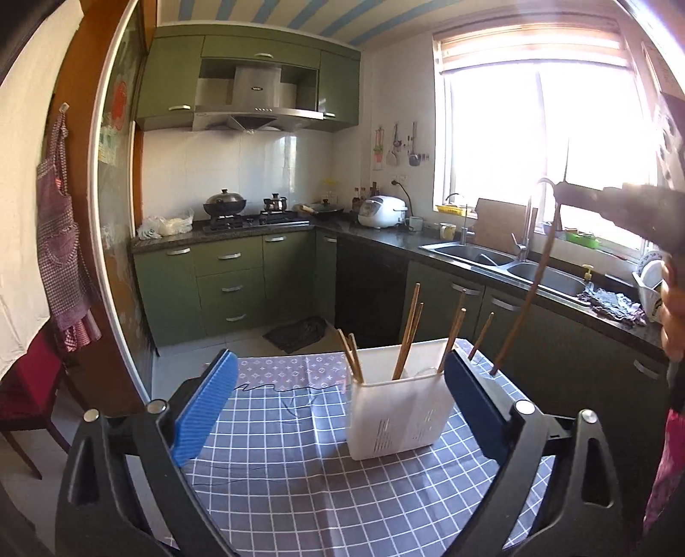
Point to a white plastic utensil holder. <398, 411>
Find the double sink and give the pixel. <505, 266>
